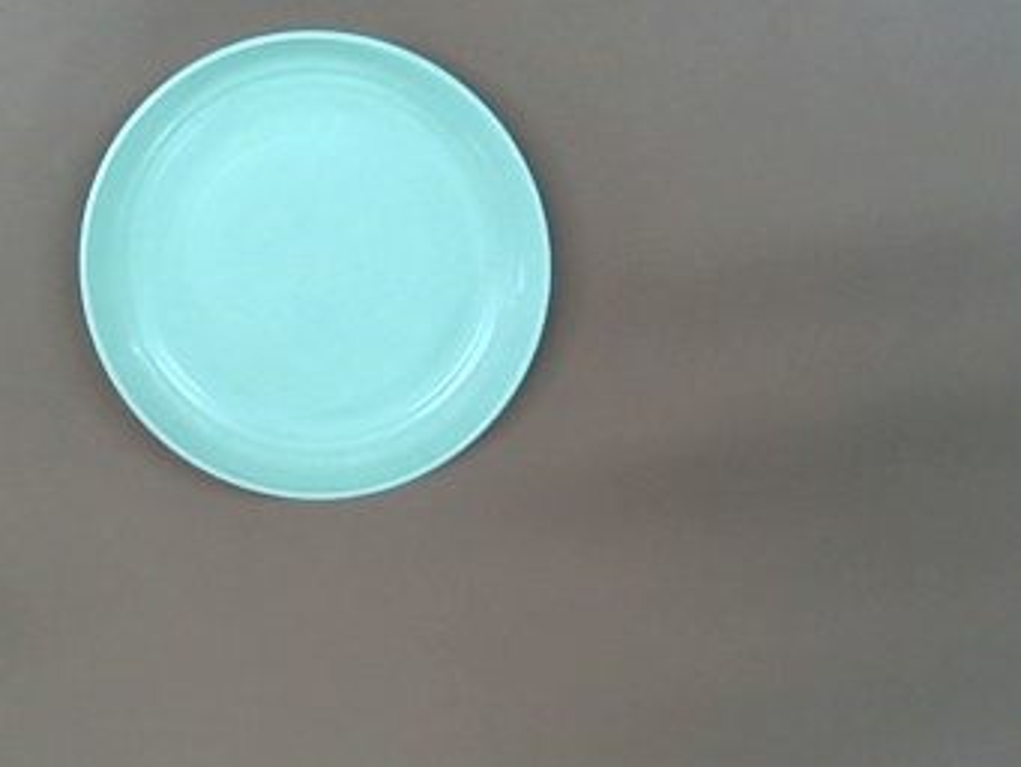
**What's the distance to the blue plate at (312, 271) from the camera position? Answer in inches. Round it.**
It's 20 inches away.

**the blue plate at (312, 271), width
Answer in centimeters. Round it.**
About 20 centimeters across.

